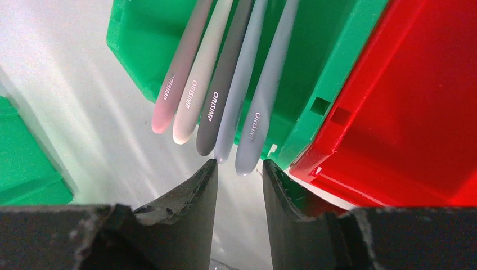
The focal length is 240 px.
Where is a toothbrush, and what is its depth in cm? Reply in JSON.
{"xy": [194, 93], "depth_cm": 15.2}
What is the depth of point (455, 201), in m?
0.163
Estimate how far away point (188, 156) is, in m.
0.223
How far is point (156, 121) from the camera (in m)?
0.159
